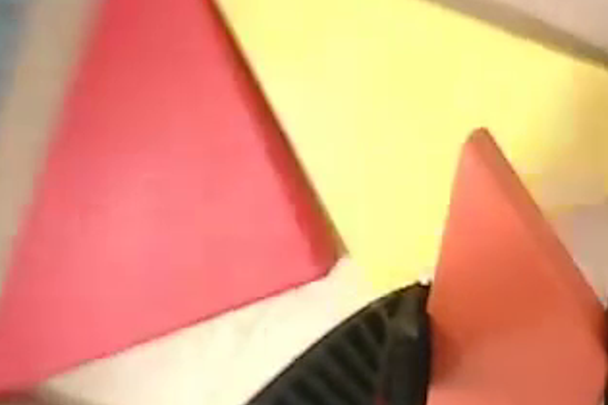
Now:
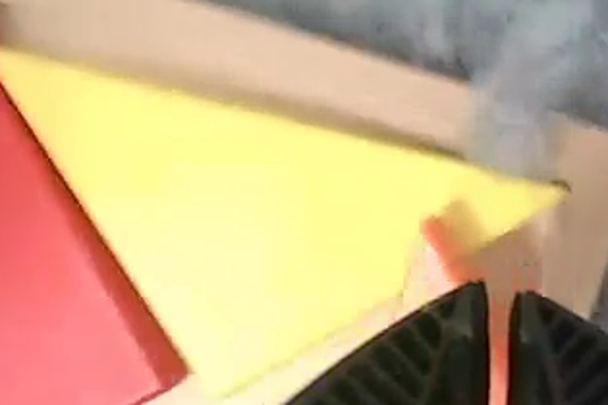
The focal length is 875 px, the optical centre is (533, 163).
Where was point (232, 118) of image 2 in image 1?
[422, 11]
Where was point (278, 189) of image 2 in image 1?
[461, 91]
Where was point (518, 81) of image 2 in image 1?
out of view
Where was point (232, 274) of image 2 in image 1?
[403, 170]
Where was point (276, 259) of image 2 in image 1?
[450, 160]
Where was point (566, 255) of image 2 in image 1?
out of view
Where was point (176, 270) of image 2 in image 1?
[347, 159]
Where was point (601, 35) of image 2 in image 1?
out of view
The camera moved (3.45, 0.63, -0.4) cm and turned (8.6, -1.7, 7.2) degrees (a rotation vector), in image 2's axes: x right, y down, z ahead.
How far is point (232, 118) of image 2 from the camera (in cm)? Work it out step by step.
Same point in image 1: (422, 11)
Lens distortion: small
Without the rotation = (422, 11) rotated by (-8.6, 1.7, -7.2) degrees = (440, 157)
Disparity in x = 440 - 232 = 208 px
Pixels from centre = 440 - 533 = -93 px
Depth = (focal length * move right - pixels from centre * move ahead) / disparity = (875 * 3.45 - (-93) * (-0.4)) / 208 = (3018.75 - 37.2) / 208 = 2981.55 / 208 = 14.3 cm
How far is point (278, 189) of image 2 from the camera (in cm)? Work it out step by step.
Same point in image 1: (461, 91)
Lens distortion: small
Without the rotation = (461, 91) rotated by (-8.6, 1.7, -7.2) degrees = (487, 230)
Disparity in x = 487 - 278 = 209 px
Pixels from centre = 487 - 533 = -46 px
Depth = (focal length * move right - pixels from centre * move ahead) / disparity = (875 * 3.45 - (-46) * (-0.4)) / 209 = (3018.75 - 18.4) / 209 = 3000.35 / 209 = 14.4 cm
